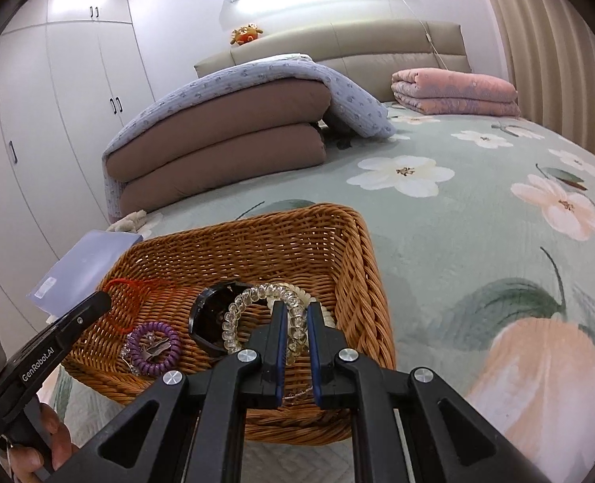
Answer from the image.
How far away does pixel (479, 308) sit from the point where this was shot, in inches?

6.1 in

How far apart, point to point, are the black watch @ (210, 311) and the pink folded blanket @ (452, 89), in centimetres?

118.8 cm

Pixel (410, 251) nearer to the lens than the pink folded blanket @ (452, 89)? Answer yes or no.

yes

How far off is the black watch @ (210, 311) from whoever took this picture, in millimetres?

159 mm

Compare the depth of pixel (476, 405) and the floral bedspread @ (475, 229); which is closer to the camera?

pixel (476, 405)

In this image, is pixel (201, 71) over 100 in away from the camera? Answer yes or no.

no

